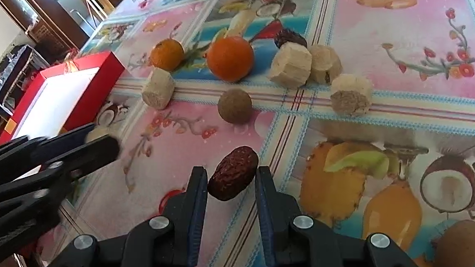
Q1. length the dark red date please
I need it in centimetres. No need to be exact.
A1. 3 centimeters

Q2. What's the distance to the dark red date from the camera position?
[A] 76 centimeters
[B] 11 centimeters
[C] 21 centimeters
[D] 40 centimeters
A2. [B] 11 centimeters

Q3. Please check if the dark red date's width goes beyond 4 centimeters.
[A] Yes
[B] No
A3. [B] No

